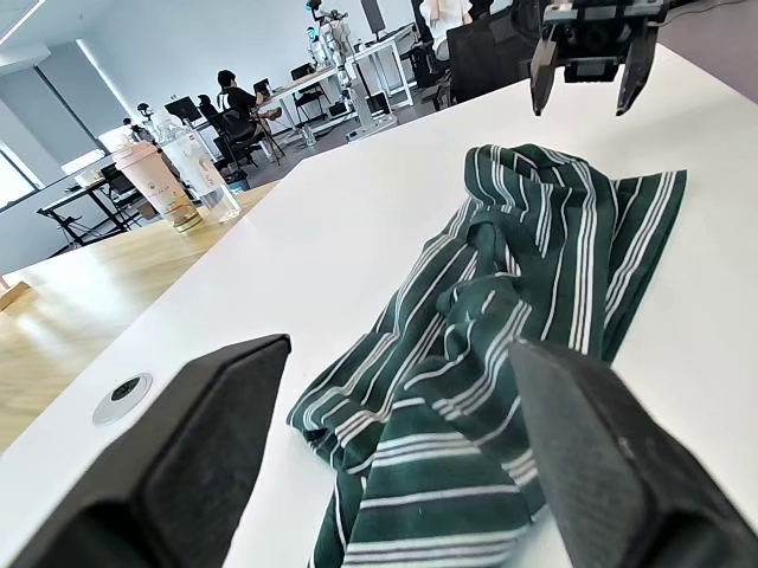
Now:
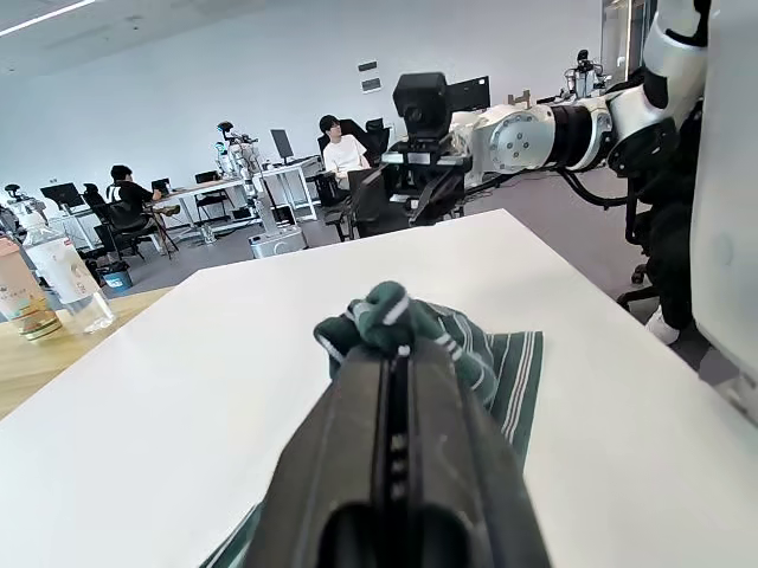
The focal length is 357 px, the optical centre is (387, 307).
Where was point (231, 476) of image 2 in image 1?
[343, 319]
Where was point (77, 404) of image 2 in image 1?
[222, 272]
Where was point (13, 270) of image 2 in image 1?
[156, 168]
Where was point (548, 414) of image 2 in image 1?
[682, 259]
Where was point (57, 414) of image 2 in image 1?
[209, 280]
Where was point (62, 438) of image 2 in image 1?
[215, 296]
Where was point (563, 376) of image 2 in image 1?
[708, 220]
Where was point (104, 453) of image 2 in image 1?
[246, 305]
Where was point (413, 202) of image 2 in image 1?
moved
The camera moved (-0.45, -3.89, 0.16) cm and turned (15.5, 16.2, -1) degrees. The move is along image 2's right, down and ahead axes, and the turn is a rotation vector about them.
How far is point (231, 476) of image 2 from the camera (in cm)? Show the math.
Match in image 1: (343, 319)
Lens distortion: small
Without the rotation = (343, 319) rotated by (-15.5, -16.2, 1) degrees = (227, 423)
Parallax in y = 423 - 476 = -53 px
Pixels from centre = 423 - 307 = 116 px
Depth = (focal length × move down - pixels from centre × move ahead) / parallax = (357 × (-3.89) - 116 × 0.16) / (-53) = (-1388.73 - 18.56) / (-53) = -1407.29 / (-53) = 26.6 cm
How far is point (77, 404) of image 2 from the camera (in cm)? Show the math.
Match in image 1: (222, 272)
Lens distortion: small
Without the rotation = (222, 272) rotated by (-15.5, -16.2, 1) degrees = (73, 368)
Parallax in y = 368 - 404 = -36 px
Pixels from centre = 368 - 307 = 61 px
Depth = (focal length × move down - pixels from centre × move ahead) / parallax = (357 × (-3.89) - 61 × 0.16) / (-36) = (-1388.73 - 9.76) / (-36) = -1398.49 / (-36) = 38.8 cm
